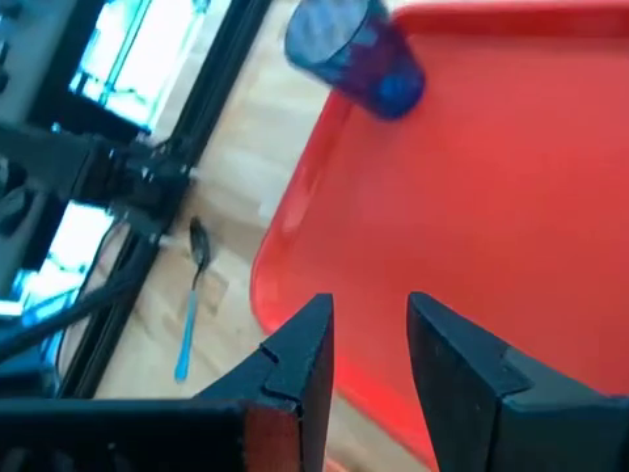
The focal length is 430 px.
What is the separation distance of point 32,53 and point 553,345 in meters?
1.054

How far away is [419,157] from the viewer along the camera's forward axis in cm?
38.5

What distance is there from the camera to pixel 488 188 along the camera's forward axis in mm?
336

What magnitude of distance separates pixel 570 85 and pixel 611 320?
0.581 ft

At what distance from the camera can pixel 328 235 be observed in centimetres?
43.1

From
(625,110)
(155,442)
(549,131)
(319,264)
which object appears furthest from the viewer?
(319,264)

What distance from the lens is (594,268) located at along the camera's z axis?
0.896 feet

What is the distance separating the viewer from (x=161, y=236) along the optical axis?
62.0 centimetres

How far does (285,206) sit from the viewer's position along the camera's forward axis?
457mm

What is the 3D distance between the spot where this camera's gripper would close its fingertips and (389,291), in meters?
0.267

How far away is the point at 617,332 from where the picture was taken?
0.839 feet

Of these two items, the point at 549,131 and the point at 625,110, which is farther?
the point at 549,131

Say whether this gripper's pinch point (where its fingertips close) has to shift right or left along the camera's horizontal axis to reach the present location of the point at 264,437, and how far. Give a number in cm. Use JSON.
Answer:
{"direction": "left", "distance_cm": 2.0}

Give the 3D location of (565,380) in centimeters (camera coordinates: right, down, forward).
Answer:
(3.8, 2.2, 6.2)

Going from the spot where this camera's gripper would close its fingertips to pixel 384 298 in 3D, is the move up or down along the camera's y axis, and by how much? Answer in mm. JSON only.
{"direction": "down", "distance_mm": 36}

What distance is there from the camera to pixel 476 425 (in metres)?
0.066

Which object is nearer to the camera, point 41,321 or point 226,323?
point 226,323

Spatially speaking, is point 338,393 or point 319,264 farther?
point 319,264

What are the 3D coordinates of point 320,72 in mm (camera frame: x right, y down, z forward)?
(5, -132, 343)

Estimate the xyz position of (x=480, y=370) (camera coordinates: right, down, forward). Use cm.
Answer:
(2.6, 2.1, 6.5)

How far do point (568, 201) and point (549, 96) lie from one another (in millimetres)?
89

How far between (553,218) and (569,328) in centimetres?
7.8

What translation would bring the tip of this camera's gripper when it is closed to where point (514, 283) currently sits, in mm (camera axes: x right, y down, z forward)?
(131, 16, 195)

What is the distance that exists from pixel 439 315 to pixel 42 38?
1048mm

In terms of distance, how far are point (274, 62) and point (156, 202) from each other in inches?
10.06

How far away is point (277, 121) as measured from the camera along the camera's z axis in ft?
1.775

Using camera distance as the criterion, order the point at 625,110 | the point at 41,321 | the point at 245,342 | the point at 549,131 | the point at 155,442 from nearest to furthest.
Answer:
the point at 155,442, the point at 625,110, the point at 549,131, the point at 245,342, the point at 41,321
